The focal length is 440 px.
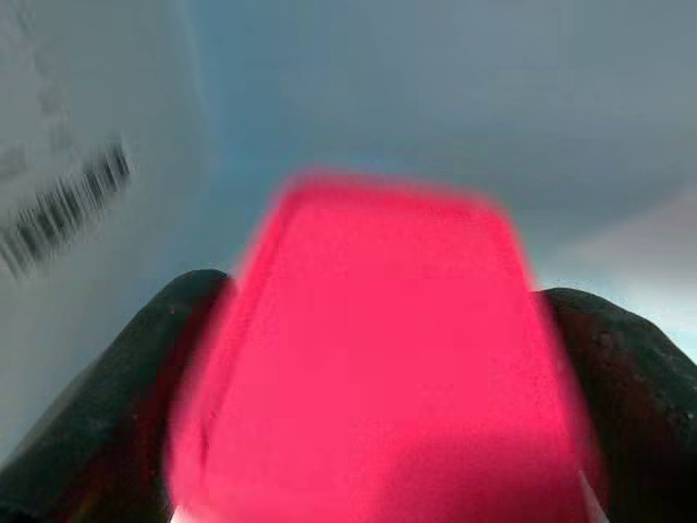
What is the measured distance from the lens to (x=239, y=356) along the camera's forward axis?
0.071 m

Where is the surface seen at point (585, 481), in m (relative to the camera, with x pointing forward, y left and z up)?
(0.061, -0.033, -0.032)

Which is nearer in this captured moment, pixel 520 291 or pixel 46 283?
pixel 520 291

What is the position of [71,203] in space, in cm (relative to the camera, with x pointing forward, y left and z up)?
(15.2, 9.7, 1.8)

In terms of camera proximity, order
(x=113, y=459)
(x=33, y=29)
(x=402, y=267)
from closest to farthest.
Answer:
(x=113, y=459), (x=402, y=267), (x=33, y=29)

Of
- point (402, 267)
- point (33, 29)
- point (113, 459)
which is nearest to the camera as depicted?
point (113, 459)

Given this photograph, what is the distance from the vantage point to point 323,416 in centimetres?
6.5

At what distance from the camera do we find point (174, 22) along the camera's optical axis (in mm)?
186

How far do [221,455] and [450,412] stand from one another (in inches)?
1.34

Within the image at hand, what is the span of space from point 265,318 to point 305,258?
1.3 cm

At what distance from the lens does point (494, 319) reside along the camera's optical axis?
7.7 cm

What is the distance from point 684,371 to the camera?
0.210 ft

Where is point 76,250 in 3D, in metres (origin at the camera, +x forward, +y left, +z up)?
(0.154, 0.096, 0.002)

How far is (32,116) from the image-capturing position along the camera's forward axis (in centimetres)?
13.4

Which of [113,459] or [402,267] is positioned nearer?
[113,459]

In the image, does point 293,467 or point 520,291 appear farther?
point 520,291

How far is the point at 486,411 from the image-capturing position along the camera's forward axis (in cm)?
6.8

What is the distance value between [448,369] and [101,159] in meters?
0.154

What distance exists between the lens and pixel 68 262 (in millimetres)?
151

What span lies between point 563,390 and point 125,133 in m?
0.178

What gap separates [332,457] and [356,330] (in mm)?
21

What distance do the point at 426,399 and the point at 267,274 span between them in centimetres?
3.8

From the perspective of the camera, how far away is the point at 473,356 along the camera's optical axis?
0.073 metres
